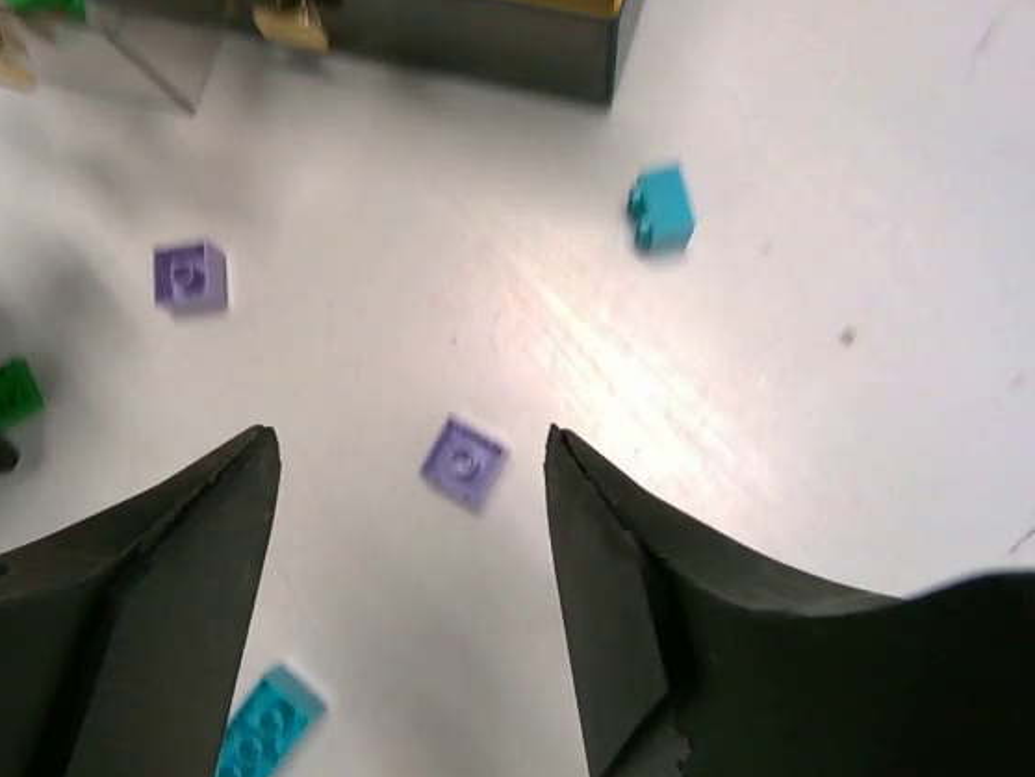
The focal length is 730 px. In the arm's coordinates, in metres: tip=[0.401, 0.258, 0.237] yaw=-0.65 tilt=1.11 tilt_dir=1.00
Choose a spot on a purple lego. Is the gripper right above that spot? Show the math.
Purple lego: at (464, 462)
Spot straight below the gripper: (501, 490)
Offset right in the image: about -0.015 m
Offset up in the image: about 0.012 m
Image right, in the arm's axes = (cos(yaw), sin(yaw)) = (cos(-0.65), sin(-0.65)) = (0.796, -0.605)
Image up, in the arm's axes = (-sin(yaw), cos(yaw)) = (0.605, 0.796)
Move = offset right * image right + offset up * image up = -0.015 * (0.796, -0.605) + 0.012 * (0.605, 0.796) = (-0.005, 0.019) m
Target = tip + move = (0.401, 0.258) + (-0.005, 0.019) = (0.396, 0.277) m
Distance to move = sqrt((-0.005)^2 + 0.019^2) = 0.01965 m
Lined up (within 0.02 m)? 0.01965 < 0.02, so yes
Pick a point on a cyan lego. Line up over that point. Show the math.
Cyan lego: at (282, 705)
Spot straight below the gripper: (501, 490)
Offset right in the image: about -0.103 m
Offset up in the image: about -0.101 m
Image right, in the arm's axes = (cos(yaw), sin(yaw)) = (cos(-0.65), sin(-0.65)) = (0.796, -0.605)
Image up, in the arm's axes = (-sin(yaw), cos(yaw)) = (0.605, 0.796)
Move = offset right * image right + offset up * image up = -0.103 * (0.796, -0.605) + (-0.101) * (0.605, 0.796) = (-0.143, -0.018) m
Target = tip + move = (0.401, 0.258) + (-0.143, -0.018) = (0.258, 0.240) m
Distance to move = sqrt((-0.143)^2 + (-0.018)^2) = 0.144 m
Lined up already (within 0.02 m)? 0.144 >= 0.02, so no
